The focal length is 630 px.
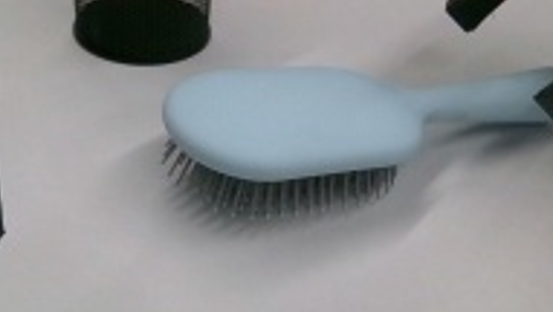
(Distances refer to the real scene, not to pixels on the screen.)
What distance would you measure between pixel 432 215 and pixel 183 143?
0.120 metres

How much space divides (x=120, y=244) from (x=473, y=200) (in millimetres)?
163

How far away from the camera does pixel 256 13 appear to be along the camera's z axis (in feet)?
1.393

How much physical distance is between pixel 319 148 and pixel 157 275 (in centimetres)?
7.9

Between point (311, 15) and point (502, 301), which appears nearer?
point (502, 301)

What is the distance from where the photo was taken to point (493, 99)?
1.053ft

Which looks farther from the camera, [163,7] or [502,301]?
[163,7]

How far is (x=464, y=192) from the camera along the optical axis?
0.305 metres

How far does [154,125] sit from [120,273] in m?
0.095

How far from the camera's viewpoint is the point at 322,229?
272 mm

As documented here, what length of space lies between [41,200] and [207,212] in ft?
0.229

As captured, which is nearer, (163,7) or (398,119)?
(398,119)

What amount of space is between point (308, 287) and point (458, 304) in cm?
5.9

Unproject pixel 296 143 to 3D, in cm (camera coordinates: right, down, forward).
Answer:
(0.7, -0.5, 24.8)

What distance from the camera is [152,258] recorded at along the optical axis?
0.804ft

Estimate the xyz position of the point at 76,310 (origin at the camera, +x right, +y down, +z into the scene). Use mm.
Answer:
(-71, 55, 223)

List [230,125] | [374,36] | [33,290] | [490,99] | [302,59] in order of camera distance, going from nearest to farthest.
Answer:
[33,290]
[230,125]
[490,99]
[302,59]
[374,36]

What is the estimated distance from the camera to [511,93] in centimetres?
32.4

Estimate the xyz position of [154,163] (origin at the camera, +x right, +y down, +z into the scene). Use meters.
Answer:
(-0.057, 0.003, 0.290)

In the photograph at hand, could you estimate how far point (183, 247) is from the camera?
0.253m

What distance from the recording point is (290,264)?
0.254 meters

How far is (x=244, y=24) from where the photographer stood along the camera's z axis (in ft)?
1.344

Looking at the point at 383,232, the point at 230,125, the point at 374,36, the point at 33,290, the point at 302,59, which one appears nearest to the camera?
the point at 33,290
